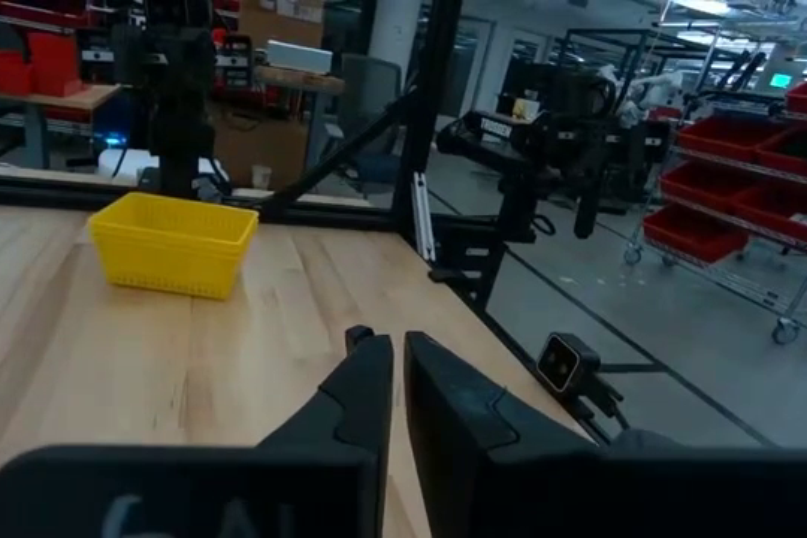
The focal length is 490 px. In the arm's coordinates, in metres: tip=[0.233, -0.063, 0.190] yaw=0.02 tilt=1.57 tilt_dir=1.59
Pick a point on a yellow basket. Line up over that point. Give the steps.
Yellow basket: pixel (172, 241)
Going straight down, the gripper lands: below the picture
Error right in the picture ≈ -0.184 m
Error up in the picture ≈ 0.365 m
Picture right, in the arm's axes = (cos(yaw), sin(yaw)) = (cos(0.02), sin(0.02)) = (1.000, 0.020)
Picture up, in the arm's axes = (-sin(yaw), cos(yaw)) = (-0.020, 1.000)
Move = error right × picture right + error up × picture up = -0.184 × (1.000, 0.020) + 0.365 × (-0.020, 1.000) = (-0.191, 0.361) m
Goal = tip + move = (0.233, -0.063) + (-0.191, 0.361) = (0.042, 0.298) m
Distance to move = √((-0.191)² + 0.361²) = 0.408 m
Lined up before the move (within 0.02 m)? 0.408 ≥ 0.02, so no
